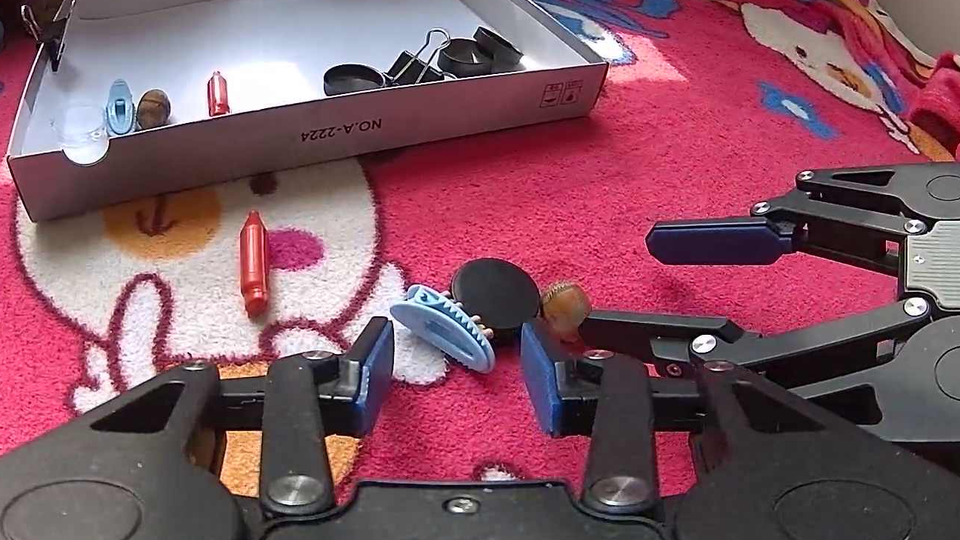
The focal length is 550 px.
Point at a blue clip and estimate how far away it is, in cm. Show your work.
Position in the image: (441, 327)
Edge pixels: (404, 297), (494, 357)
Span in the image = sqrt((494 - 404)**2 + (357 - 297)**2) = 108 px
Physical span ~ 3.5 cm
Distance = focal length * physical span / span in the image = 550 * 3.5 / 108 = 17.8 cm
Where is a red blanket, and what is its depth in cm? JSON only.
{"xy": [688, 145], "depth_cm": 30.1}
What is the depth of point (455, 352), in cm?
17.4
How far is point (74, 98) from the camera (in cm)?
25.0
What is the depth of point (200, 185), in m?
0.220
